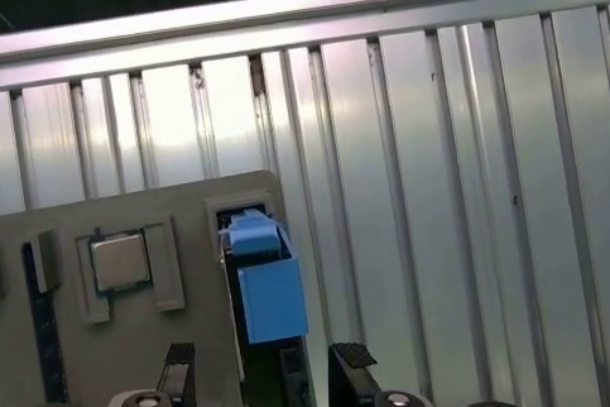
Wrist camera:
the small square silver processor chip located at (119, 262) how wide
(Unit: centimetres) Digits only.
3.2
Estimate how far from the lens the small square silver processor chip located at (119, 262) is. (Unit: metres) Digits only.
0.310
